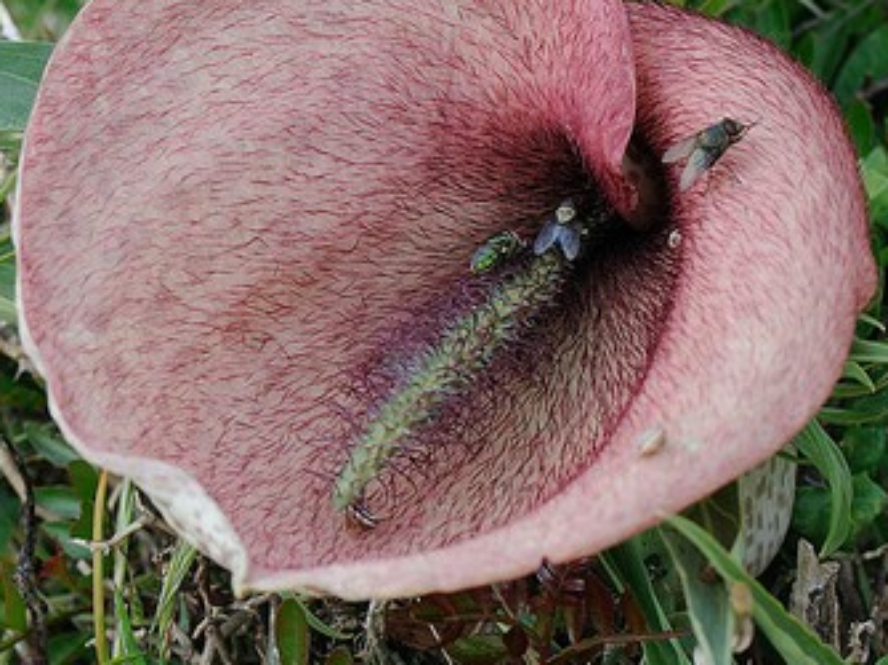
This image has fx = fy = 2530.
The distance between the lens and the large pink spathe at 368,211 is 15.2 inches.
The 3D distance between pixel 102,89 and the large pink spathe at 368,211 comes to 1.9 inches.
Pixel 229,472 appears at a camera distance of 14.1 inches.
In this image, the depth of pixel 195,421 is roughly 14.1 inches.
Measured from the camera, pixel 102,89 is 14.3 inches away.
